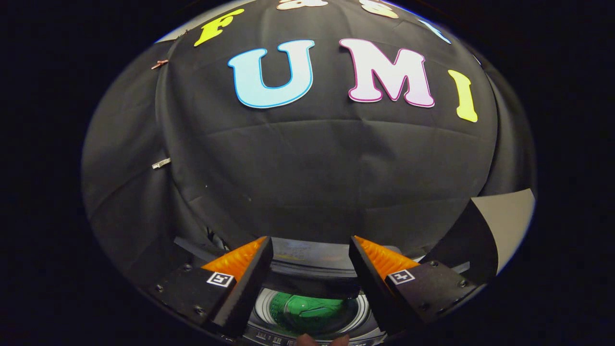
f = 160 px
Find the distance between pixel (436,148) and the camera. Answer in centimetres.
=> 39.9 cm
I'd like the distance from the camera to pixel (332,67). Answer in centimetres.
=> 32.7 cm
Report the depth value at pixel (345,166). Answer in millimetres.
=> 464 mm
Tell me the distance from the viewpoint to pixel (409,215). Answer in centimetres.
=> 51.9 cm
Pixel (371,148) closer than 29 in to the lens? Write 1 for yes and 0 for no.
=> 1
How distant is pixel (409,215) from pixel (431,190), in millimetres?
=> 144 mm
